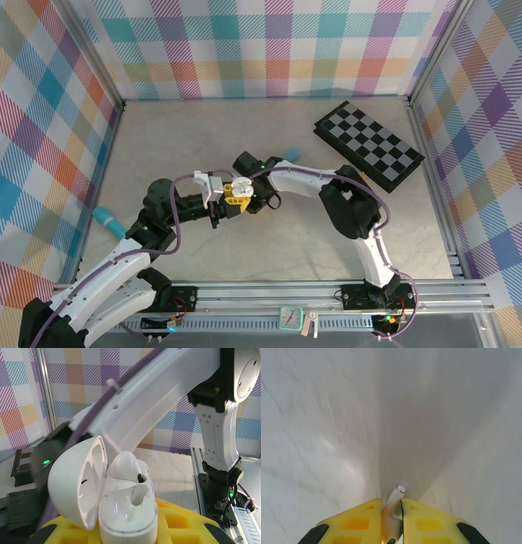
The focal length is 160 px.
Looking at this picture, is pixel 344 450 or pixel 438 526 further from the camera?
pixel 344 450

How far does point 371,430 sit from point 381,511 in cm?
4.3

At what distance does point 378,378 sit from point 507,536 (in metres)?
0.111

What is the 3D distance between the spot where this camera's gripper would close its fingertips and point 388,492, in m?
0.009

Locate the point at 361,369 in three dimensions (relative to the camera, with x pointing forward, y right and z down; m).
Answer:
(0.081, -0.014, -0.039)

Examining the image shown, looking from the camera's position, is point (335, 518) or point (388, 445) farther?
point (388, 445)

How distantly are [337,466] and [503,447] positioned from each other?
0.090 metres

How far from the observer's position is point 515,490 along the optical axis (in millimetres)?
83

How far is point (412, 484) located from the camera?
0.298ft

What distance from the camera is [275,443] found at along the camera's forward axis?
98 mm

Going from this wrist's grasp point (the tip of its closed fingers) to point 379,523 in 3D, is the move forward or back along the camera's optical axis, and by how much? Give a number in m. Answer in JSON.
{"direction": "back", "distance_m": 0.027}

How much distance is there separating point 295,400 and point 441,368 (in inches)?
3.16

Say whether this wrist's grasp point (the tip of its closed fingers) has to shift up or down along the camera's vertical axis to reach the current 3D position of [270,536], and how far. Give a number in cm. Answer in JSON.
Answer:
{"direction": "down", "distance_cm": 3.1}

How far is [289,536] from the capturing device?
0.374 ft

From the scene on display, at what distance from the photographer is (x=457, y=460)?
0.084 meters

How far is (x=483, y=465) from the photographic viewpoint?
0.082 m

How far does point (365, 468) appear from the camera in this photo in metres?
0.093

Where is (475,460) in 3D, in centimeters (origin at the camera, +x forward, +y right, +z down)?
(8.3, 4.4, 0.7)

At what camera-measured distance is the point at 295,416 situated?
0.092 m

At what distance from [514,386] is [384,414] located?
0.061 meters

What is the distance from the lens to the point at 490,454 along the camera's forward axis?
0.081 meters

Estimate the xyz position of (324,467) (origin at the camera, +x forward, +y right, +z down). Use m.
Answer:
(0.097, -0.040, 0.013)

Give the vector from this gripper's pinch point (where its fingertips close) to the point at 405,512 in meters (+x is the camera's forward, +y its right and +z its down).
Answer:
(-0.020, 0.006, -0.005)

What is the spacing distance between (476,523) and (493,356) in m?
0.086
